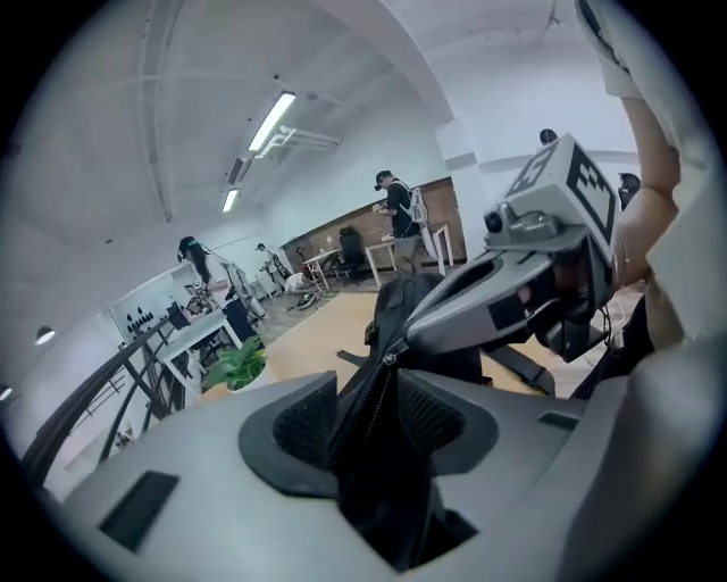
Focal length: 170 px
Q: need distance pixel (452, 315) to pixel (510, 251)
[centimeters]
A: ~8 cm.
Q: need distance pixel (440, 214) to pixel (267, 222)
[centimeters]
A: ~508 cm.
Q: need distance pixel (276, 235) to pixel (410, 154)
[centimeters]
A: ~449 cm.
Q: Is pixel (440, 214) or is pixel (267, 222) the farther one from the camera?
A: Pixel (267, 222).
